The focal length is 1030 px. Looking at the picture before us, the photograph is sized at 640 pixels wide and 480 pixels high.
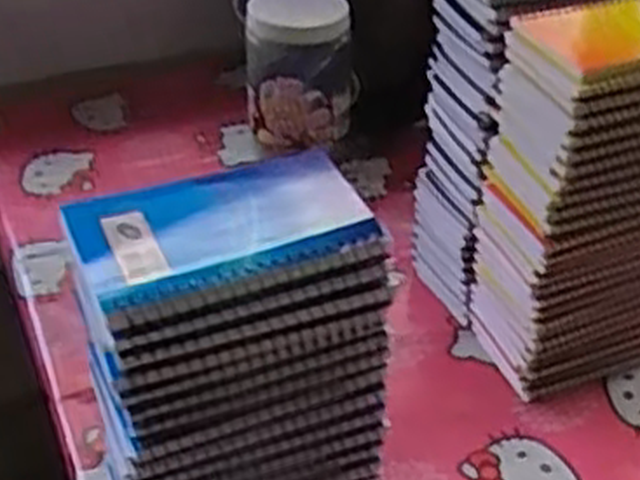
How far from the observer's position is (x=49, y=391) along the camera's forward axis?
31.29 inches

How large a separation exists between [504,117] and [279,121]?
1.099 feet

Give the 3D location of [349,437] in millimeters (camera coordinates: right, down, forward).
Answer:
(15, 102, 530)

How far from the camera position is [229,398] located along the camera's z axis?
19.11 inches

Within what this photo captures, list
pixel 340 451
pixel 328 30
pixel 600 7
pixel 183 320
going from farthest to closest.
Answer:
pixel 328 30, pixel 600 7, pixel 340 451, pixel 183 320

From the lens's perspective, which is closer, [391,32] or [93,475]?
[93,475]

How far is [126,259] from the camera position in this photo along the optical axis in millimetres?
460

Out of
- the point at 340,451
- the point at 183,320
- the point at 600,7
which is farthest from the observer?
the point at 600,7

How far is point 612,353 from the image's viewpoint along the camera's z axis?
781 millimetres

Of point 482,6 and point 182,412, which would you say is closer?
point 182,412

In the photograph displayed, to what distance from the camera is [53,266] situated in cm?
87.8

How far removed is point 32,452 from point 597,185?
34.05 inches

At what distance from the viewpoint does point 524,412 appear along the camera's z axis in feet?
2.509

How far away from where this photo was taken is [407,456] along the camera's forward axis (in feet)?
2.480

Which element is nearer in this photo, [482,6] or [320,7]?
[482,6]

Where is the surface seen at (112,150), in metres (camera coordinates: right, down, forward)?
(-0.201, -0.087, 1.031)

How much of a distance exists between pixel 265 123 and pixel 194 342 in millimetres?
582

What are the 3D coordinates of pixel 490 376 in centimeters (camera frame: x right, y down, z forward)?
(13.6, 10.9, 81.1)

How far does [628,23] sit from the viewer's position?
2.335ft

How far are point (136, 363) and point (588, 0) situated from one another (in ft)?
1.409

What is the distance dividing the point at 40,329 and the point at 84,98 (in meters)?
0.339

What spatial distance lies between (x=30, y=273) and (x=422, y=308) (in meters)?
0.333

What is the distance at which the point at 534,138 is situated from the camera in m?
0.731
